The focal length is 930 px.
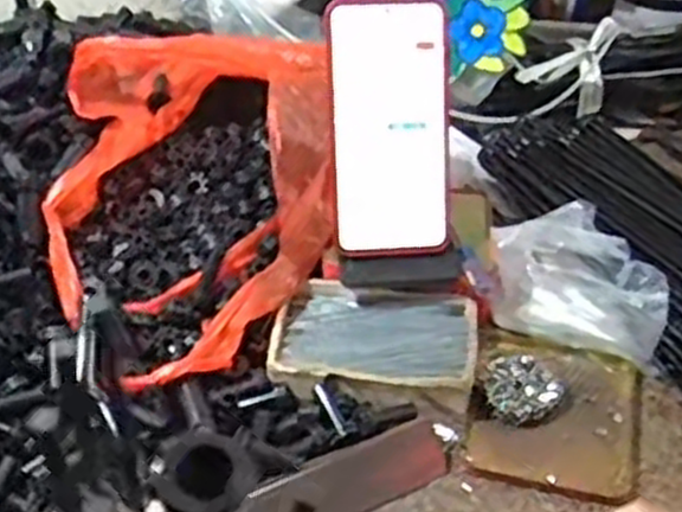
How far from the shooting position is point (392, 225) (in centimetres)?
62.2

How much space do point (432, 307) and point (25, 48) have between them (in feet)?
1.311

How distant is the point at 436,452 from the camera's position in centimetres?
56.2

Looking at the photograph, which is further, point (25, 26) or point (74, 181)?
point (25, 26)

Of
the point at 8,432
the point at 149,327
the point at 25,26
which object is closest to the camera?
the point at 8,432

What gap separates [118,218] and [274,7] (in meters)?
0.340

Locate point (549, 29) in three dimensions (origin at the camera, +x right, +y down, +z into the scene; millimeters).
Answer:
(198, -215, 886)

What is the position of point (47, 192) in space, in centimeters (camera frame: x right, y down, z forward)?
(-19.3, -4.2, 62.2)

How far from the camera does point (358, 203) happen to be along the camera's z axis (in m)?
0.618

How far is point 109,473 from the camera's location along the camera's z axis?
1.748 feet

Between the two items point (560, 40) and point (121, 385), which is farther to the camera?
point (560, 40)

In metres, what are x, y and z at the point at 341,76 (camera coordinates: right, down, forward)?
(0.000, -0.115, 0.600)

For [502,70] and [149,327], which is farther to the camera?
[502,70]

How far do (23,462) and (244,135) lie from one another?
0.316 m

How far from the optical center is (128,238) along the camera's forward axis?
646 mm

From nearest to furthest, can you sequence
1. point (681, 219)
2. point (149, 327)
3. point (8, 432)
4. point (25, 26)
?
1. point (8, 432)
2. point (149, 327)
3. point (681, 219)
4. point (25, 26)

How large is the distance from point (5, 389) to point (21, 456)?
43mm

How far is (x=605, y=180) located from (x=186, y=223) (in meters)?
0.330

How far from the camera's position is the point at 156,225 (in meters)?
0.658

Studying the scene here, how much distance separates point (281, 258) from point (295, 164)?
0.245 feet

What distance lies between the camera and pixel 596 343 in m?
0.640

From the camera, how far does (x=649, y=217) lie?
0.687 meters

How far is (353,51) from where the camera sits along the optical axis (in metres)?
0.597
